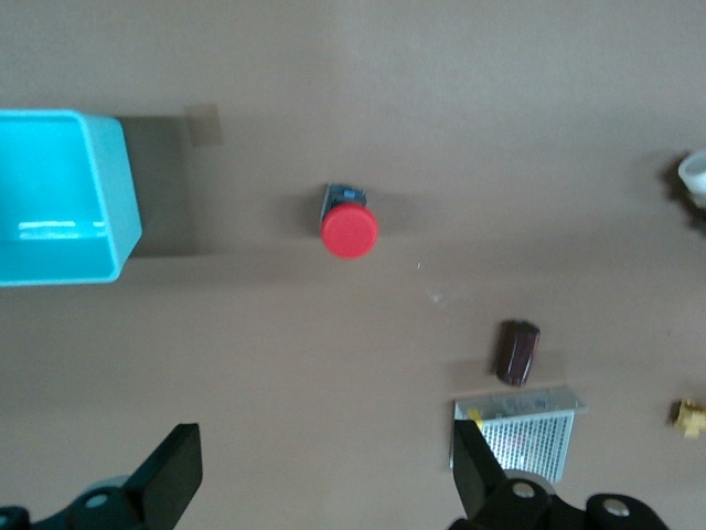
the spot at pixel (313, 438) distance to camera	448 mm.
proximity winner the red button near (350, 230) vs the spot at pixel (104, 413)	The red button near (350, 230).
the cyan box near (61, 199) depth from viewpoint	327 mm.
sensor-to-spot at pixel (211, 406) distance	417 mm.
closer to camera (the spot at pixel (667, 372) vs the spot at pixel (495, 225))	The spot at pixel (495, 225).
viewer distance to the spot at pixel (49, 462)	417 mm.
